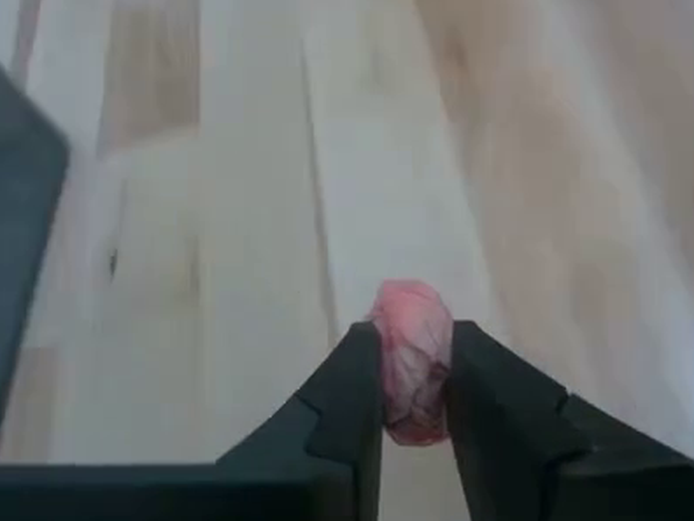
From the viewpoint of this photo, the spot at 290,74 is 20.8 centimetres away.
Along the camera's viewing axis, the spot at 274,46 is 21.7 centimetres out.
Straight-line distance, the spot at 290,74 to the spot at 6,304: 12.4 centimetres.
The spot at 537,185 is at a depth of 15.9 centimetres.
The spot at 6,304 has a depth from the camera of 18.8 centimetres.
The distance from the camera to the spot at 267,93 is 20.7 centimetres.
